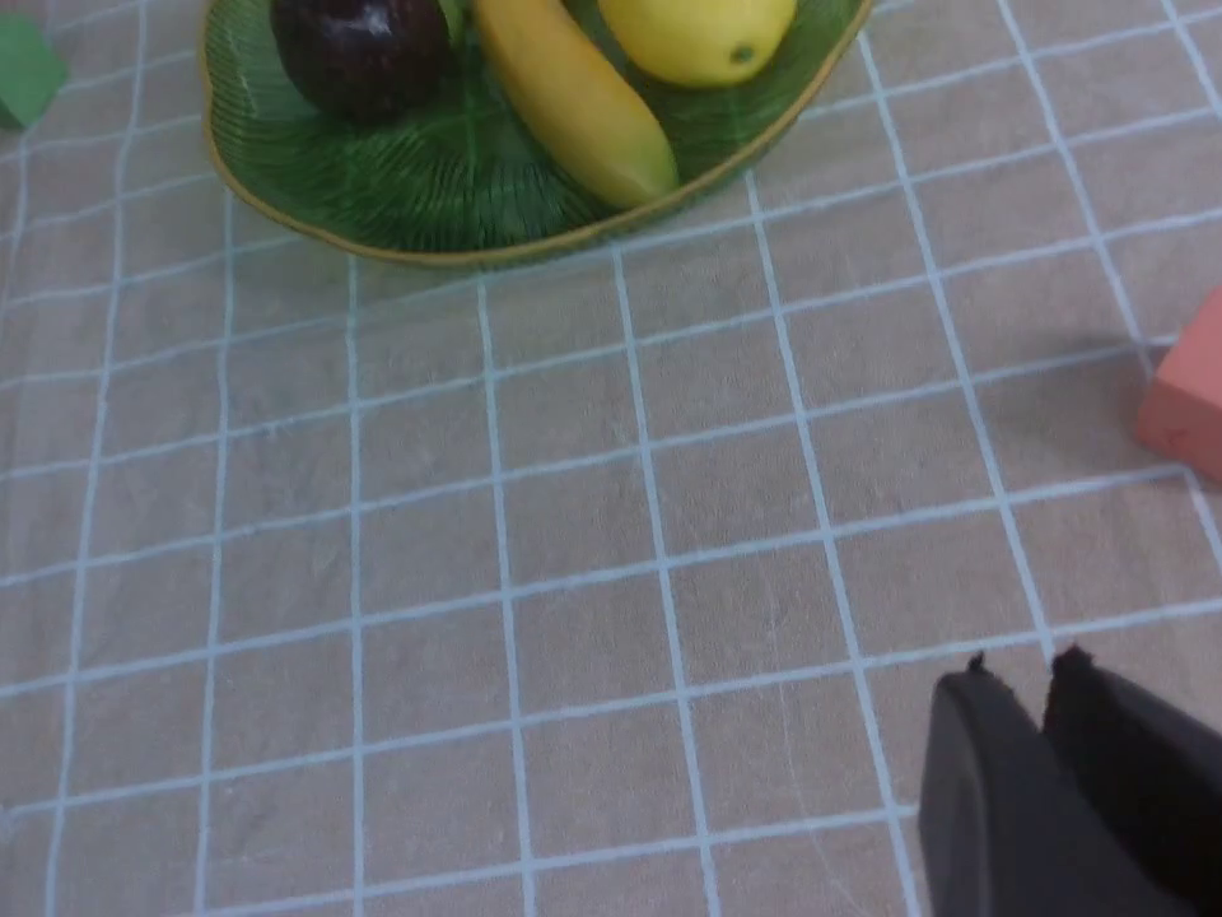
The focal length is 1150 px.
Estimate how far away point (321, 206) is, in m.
0.42
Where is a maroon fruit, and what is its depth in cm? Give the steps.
Location: (369, 55)
Edge pixels: (283, 61), (452, 61)
Apparent size = 452 - 283 = 169 px
True size ≈ 6.0 cm
Depth = focal length × true size / apparent size = 1150 × 6.0 / 169 = 40.8 cm
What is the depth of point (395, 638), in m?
0.35
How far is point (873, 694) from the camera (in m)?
0.31
